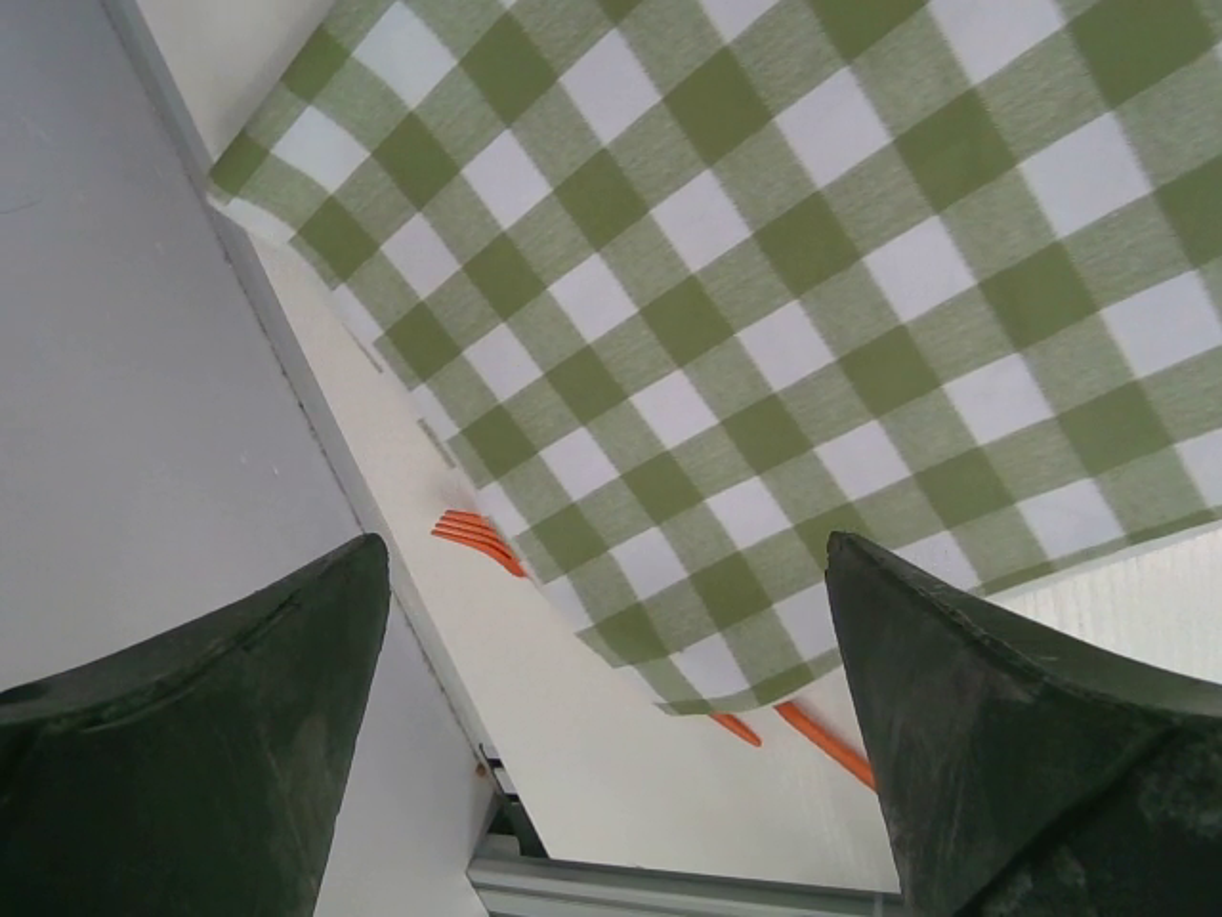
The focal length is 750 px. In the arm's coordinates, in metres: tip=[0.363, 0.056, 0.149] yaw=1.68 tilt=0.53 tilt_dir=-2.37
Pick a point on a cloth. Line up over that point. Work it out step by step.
Cloth: at (732, 281)
Where the gripper would land: (737, 351)
Offset right in the image ≈ -0.003 m
Offset up in the image ≈ 0.025 m
Image right, in the arm's axes = (cos(yaw), sin(yaw)) = (cos(1.68), sin(1.68)) = (-0.109, 0.994)
Image up, in the arm's axes = (-sin(yaw), cos(yaw)) = (-0.994, -0.109)
Move = offset right × image right + offset up × image up = -0.003 × (-0.109, 0.994) + 0.025 × (-0.994, -0.109) = (-0.025, -0.006) m
Target = tip + move = (0.363, 0.056) + (-0.025, -0.006) = (0.338, 0.050) m
Distance to move = √((-0.025)² + (-0.006)²) = 0.026 m
Lined up to begin with (within 0.02 m)? 0.026 ≥ 0.02, so no
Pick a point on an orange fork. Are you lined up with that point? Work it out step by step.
Orange fork: at (461, 526)
Where the gripper would land: (737, 351)
Offset right in the image ≈ -0.118 m
Offset up in the image ≈ -0.091 m
Image right, in the arm's axes = (cos(yaw), sin(yaw)) = (cos(1.68), sin(1.68)) = (-0.109, 0.994)
Image up, in the arm's axes = (-sin(yaw), cos(yaw)) = (-0.994, -0.109)
Move = offset right × image right + offset up × image up = -0.118 × (-0.109, 0.994) + (-0.091) × (-0.994, -0.109) = (0.103, -0.107) m
Target = tip + move = (0.363, 0.056) + (0.103, -0.107) = (0.466, -0.051) m
Distance to move = √(0.103² + (-0.107)²) = 0.149 m
Lined up (within 0.02 m)? 0.149 ≥ 0.02, so no
